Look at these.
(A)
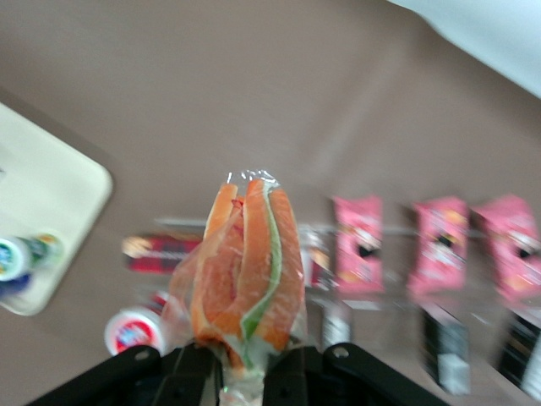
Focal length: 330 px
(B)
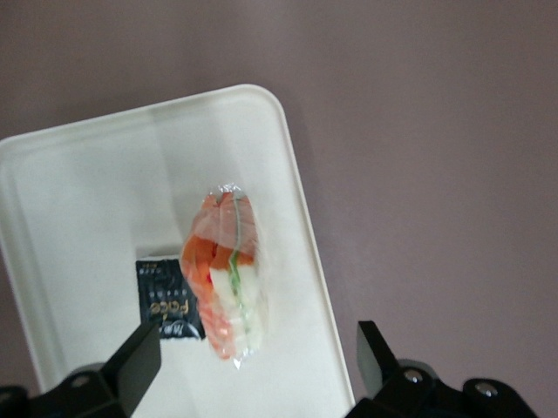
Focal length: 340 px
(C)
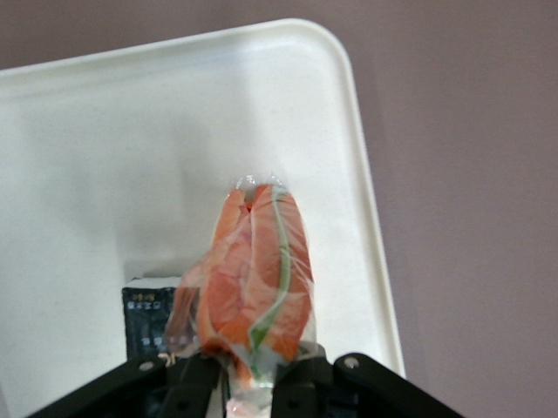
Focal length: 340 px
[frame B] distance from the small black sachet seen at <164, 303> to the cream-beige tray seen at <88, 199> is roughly 117 millimetres
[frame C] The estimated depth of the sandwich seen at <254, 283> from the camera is 128 millimetres.
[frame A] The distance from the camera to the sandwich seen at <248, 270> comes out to 134 millimetres.
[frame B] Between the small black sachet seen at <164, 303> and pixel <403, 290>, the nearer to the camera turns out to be the small black sachet seen at <164, 303>.
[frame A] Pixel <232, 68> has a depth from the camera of 494 millimetres.
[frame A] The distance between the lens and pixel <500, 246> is 408 millimetres.
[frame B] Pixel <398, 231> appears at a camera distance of 322 millimetres.
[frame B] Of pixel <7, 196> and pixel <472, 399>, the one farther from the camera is pixel <7, 196>.
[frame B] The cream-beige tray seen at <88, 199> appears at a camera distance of 298 millimetres.
